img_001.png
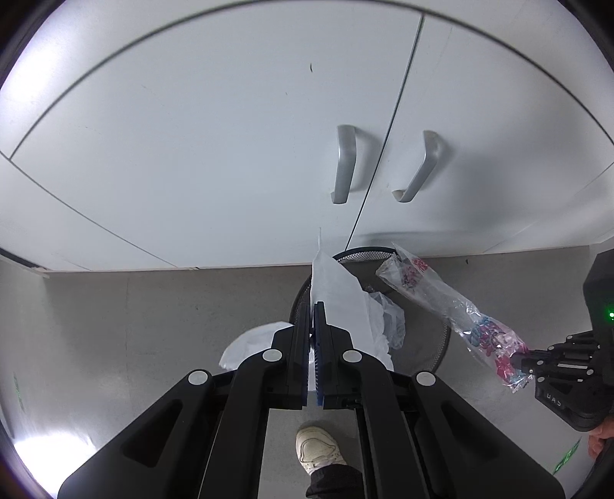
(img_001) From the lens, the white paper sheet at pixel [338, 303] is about 15.9 cm away.
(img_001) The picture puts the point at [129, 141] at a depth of 13.4 cm.
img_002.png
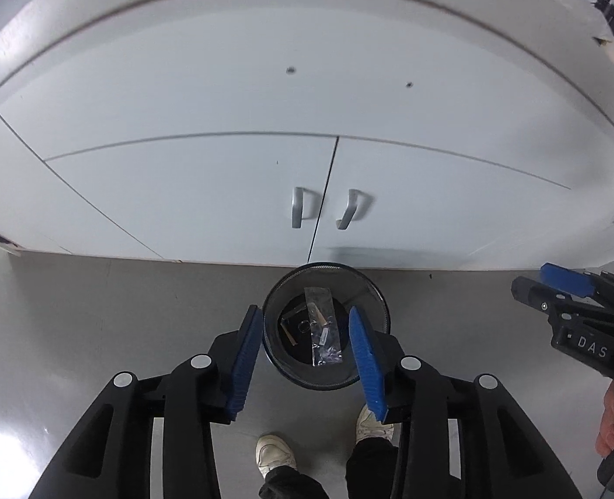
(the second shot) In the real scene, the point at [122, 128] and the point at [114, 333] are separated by 76.2 cm, point to point.
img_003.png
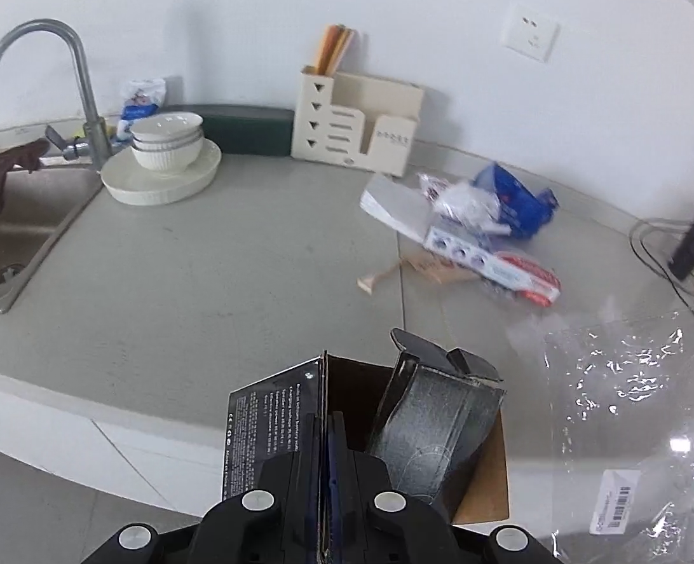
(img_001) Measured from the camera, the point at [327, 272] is 16.5 cm away.
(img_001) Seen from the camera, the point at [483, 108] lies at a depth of 11.7 cm.
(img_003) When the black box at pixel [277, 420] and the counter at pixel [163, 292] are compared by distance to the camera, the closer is the black box.
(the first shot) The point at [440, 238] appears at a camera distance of 41.8 cm.
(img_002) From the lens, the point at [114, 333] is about 68.6 cm away.
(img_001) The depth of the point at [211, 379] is 6.6 cm.
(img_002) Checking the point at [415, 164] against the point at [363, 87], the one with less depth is the point at [363, 87].
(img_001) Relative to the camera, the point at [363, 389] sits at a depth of 6.2 cm.
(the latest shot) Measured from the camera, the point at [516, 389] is 40.2 cm away.
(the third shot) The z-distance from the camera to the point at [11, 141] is 66.1 cm.
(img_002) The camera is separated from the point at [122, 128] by 21.3 cm.
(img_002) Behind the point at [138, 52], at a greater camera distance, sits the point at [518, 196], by 20.1 cm.
